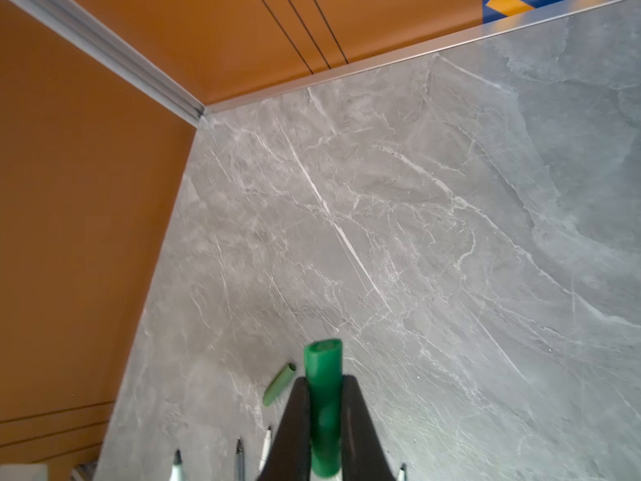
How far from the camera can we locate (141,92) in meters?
0.588

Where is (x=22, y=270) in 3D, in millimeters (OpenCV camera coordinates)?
(-487, 45, 467)

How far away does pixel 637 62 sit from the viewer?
246mm

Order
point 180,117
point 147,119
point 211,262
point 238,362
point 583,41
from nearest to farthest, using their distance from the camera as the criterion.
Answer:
point 583,41
point 238,362
point 211,262
point 147,119
point 180,117

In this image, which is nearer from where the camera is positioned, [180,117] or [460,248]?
[460,248]

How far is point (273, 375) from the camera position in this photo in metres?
0.369

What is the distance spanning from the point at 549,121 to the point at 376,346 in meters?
0.283

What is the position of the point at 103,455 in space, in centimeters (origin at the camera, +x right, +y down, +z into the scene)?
(-38.3, 35.5, 51.1)

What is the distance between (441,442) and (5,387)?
2.142 feet

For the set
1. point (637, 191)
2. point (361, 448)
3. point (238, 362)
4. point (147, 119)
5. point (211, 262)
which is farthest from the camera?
point (147, 119)

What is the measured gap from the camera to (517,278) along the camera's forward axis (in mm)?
255

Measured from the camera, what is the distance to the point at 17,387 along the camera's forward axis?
47.7cm

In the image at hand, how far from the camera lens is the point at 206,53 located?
516mm

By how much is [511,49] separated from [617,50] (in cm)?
9.2

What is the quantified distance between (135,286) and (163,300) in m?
0.124

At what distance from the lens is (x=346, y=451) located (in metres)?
0.068

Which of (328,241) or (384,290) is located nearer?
(384,290)

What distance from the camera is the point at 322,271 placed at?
0.368 m

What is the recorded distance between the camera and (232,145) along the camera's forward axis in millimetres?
545

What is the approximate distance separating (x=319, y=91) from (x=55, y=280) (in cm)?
55.5

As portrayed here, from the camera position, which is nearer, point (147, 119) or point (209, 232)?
point (209, 232)

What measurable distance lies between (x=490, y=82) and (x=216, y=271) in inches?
18.25

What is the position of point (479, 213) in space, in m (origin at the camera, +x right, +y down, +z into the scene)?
(0.167, -0.027, 0.285)
